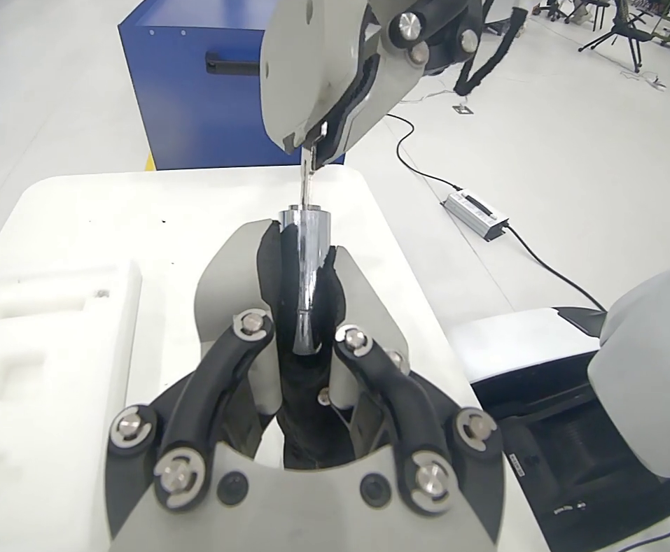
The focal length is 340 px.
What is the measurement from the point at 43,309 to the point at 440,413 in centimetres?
44.4

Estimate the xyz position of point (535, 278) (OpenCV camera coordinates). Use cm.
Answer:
(81.7, 1.1, 141.5)

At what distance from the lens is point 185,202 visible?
532 mm

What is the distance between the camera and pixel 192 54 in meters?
0.505

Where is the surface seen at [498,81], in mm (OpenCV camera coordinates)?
(1428, -1692, 2865)

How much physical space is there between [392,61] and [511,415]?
2.705 ft

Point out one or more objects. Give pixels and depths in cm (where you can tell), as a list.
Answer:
- blue cabinet [207,66]: 51.0 cm
- shiny metal lock cylinder [308,271]: 11.1 cm
- small silver key [306,180]
- white foam tray [11,383]: 29.3 cm

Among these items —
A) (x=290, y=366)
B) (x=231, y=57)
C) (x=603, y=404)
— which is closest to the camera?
(x=290, y=366)

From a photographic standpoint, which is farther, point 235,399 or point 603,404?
point 603,404

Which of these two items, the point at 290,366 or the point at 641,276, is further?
the point at 641,276

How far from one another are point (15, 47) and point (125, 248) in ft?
10.942

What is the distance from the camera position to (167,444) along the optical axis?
0.204 feet

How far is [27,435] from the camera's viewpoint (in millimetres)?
268

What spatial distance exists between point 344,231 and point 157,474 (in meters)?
0.498

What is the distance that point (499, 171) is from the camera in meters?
1.916

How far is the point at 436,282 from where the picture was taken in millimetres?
1326

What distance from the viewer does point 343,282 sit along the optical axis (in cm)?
10.6

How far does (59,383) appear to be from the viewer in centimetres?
30.1
